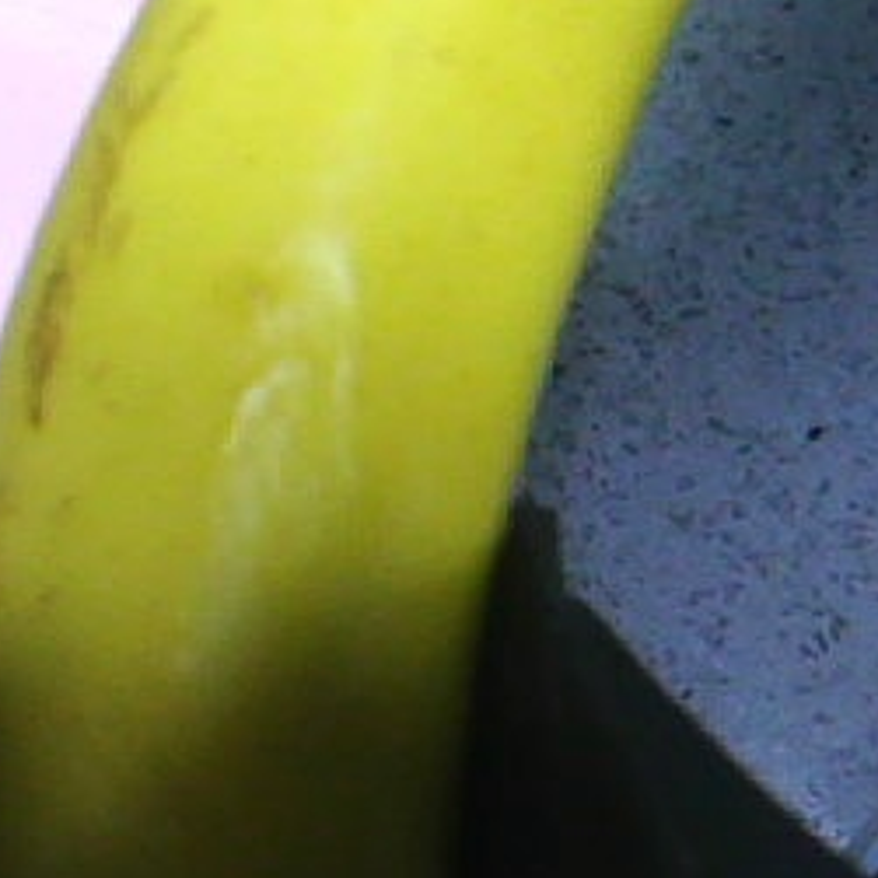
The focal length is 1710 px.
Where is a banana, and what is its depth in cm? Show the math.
Location: (243, 473)
Edge pixels: (16, 306), (527, 426)
Size in the image = sqrt((527 - 16)^2 + (426 - 306)^2) = 525 px
Real size ≈ 3.5 cm
Depth = focal length * real size / size in the image = 1710 * 3.5 / 525 = 11.4 cm
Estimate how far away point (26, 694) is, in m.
0.106
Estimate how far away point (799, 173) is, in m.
0.280
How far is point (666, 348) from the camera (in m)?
0.274
